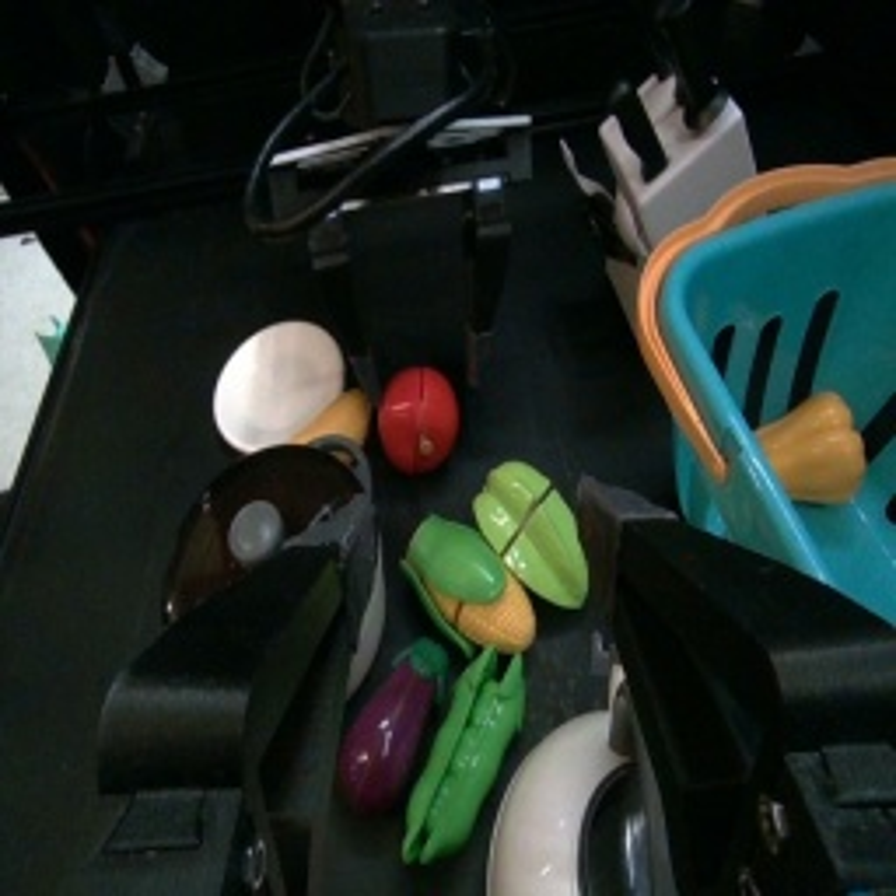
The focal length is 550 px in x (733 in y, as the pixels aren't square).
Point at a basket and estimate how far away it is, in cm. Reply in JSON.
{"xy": [792, 351], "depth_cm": 32.1}
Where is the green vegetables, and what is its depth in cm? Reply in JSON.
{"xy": [516, 547], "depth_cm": 31.3}
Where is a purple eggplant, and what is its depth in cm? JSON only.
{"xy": [386, 736], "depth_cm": 27.1}
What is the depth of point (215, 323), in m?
0.48
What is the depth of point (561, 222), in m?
0.50
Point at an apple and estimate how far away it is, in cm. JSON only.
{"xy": [421, 414], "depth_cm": 35.6}
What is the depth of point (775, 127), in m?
0.54
